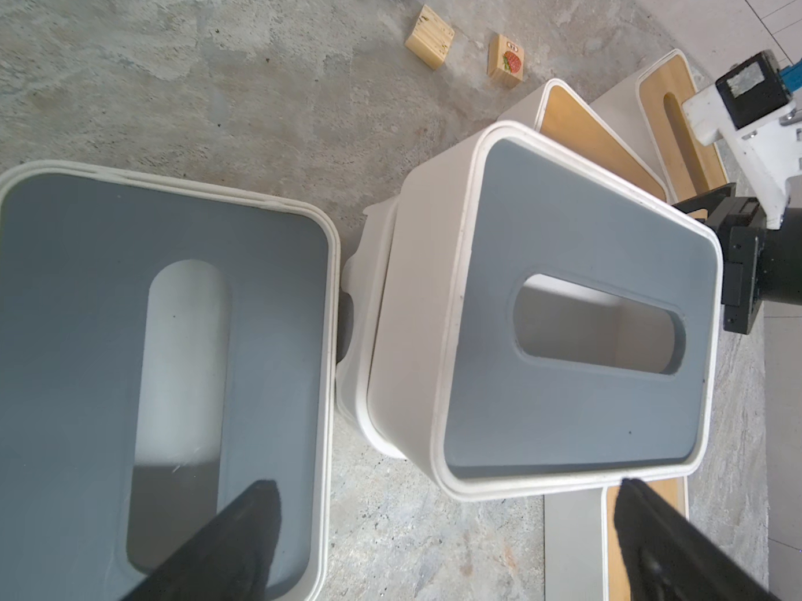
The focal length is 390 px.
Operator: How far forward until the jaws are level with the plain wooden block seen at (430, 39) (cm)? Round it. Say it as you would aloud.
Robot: twenty-seven centimetres
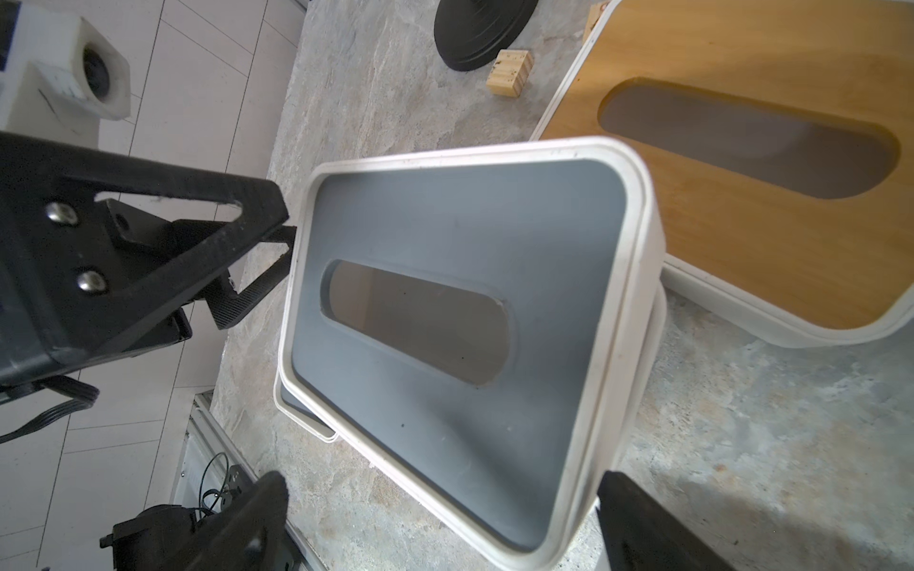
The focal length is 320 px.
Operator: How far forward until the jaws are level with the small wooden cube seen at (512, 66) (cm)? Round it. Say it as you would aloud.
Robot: twenty-eight centimetres
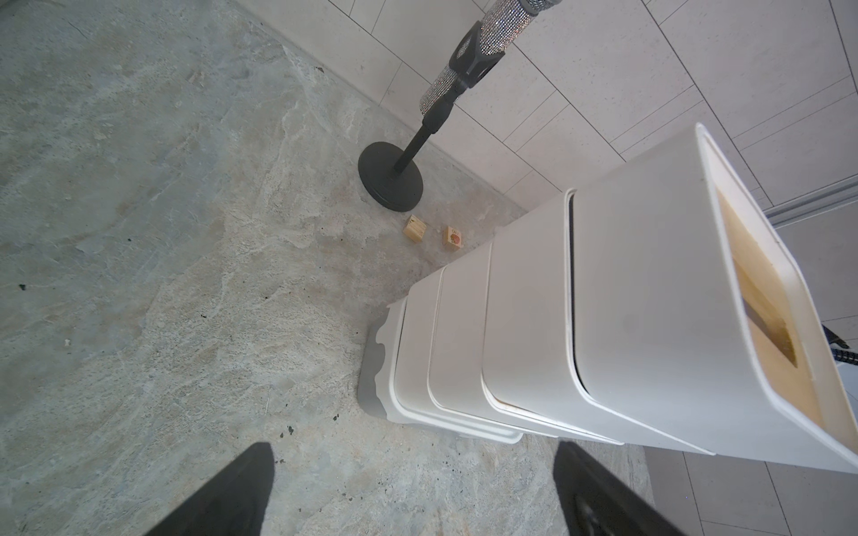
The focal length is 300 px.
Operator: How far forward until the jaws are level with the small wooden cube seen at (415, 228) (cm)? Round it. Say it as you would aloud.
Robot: thirty-eight centimetres
